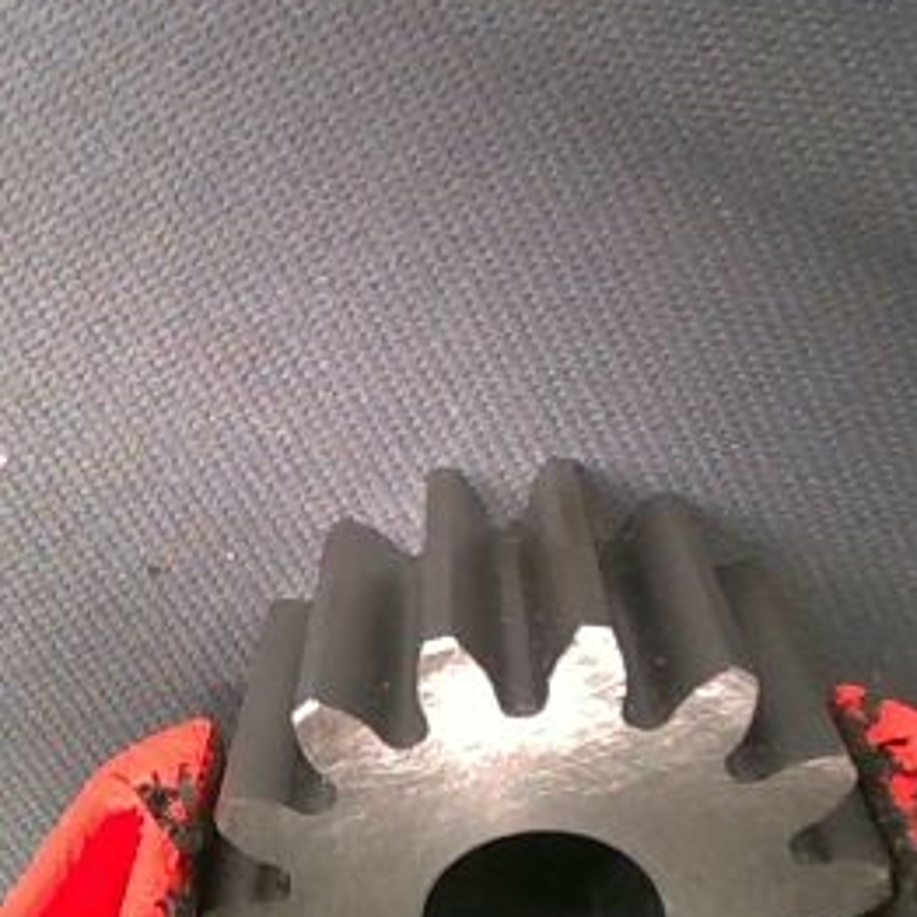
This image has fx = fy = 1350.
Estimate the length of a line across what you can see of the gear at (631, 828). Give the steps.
Physical size ≈ 3.8 cm
Endpoints: (224, 789), (879, 853)
Size in the image = sqrt((879 - 224)^2 + (853 - 789)^2) = 658 px
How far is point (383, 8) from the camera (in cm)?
8.7
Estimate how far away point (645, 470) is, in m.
0.098
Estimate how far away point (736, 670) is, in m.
0.074
